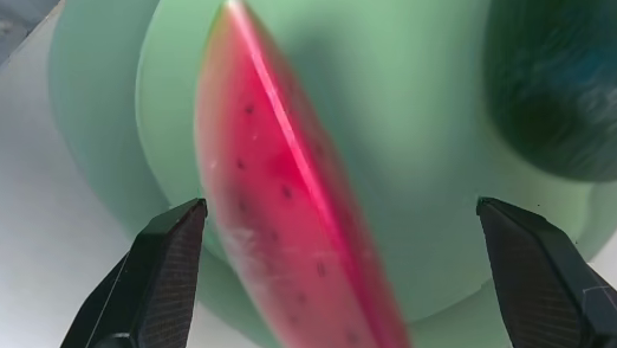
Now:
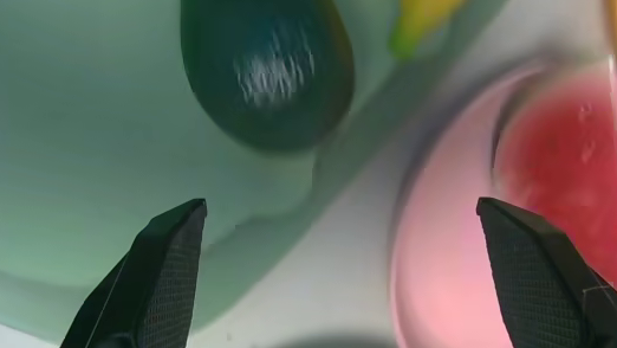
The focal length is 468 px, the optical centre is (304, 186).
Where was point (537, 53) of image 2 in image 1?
out of view
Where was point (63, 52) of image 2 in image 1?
[352, 96]
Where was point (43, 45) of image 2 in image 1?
[335, 90]
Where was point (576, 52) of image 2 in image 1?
out of view
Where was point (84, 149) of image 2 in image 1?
[366, 192]
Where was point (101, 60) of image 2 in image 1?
[385, 103]
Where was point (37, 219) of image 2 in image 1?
hidden
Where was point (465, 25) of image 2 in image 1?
out of view
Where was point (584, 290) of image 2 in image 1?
on the gripper
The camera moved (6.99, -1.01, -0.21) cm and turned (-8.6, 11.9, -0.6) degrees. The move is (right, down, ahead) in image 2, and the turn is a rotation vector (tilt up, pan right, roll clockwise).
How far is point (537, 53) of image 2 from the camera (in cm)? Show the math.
Match in image 1: out of view, so can't triangulate
Estimated depth: about 23.1 cm
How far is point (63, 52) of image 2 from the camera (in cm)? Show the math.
Match in image 1: (352, 96)
Lens distortion: small
Corrected for the turn = (352, 96) rotated by (8.6, -11.9, 0.6) degrees = (256, 20)
Shift in x = 256 - 63 = 193 px
Pixels from centre = 256 - 304 = -48 px
Depth = (focal length * move right - pixels from centre * move ahead) / shift = (468 * 6.99 - (-48) * (-0.21)) / 193 = (3271.32 - 10.08) / 193 = 3261.24 / 193 = 16.9 cm
